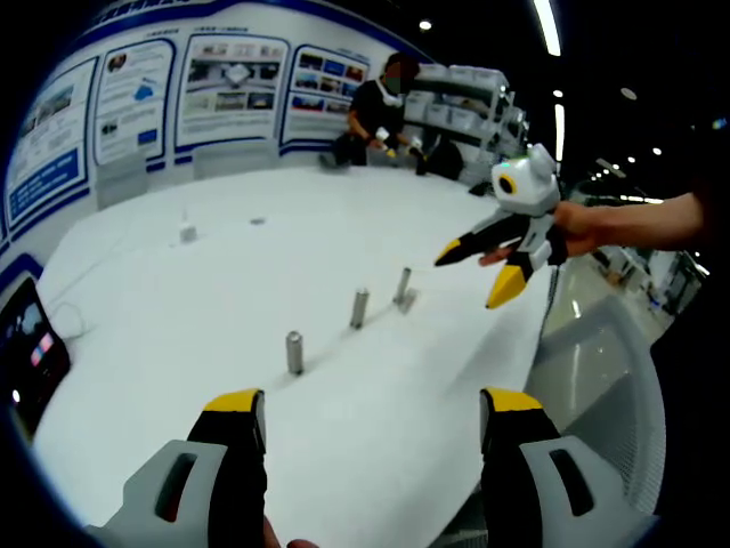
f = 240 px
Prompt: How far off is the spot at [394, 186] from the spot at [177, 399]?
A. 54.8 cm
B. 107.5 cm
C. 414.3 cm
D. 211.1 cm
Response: B

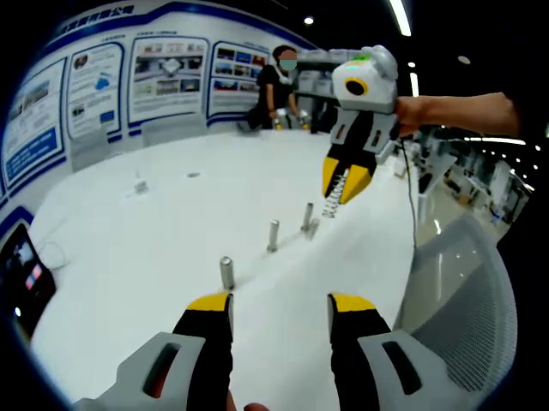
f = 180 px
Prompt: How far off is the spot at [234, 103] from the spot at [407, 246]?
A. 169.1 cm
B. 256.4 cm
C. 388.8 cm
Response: B

